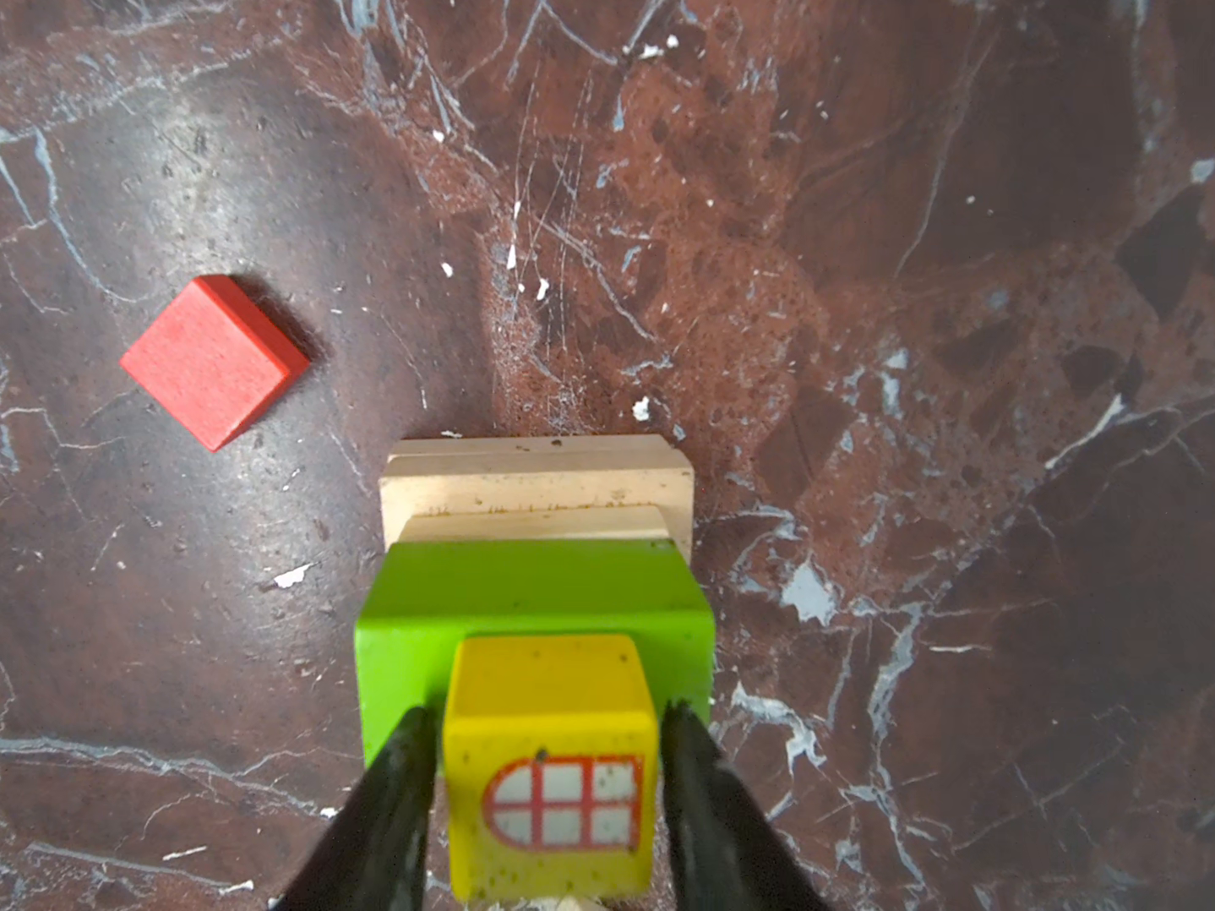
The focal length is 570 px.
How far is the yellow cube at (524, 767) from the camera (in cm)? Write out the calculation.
True span ~ 2.9 cm
Edge pixels: (445, 770), (657, 762)
Span in the image = sqrt((657 - 445)**2 + (770 - 762)**2) = 212 px
Depth = focal length * true span / span in the image = 570 * 2.9 / 212 = 7.8 cm
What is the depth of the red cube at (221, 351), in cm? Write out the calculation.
True span ~ 3.3 cm
Edge pixels: (166, 409), (261, 311)
Span in the image = sqrt((261 - 166)**2 + (409 - 311)**2) = 136 px
Depth = focal length * true span / span in the image = 570 * 3.3 / 136 = 13.8 cm
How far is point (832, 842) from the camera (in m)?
0.200
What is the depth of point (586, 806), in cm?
7.8
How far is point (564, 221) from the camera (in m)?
0.151
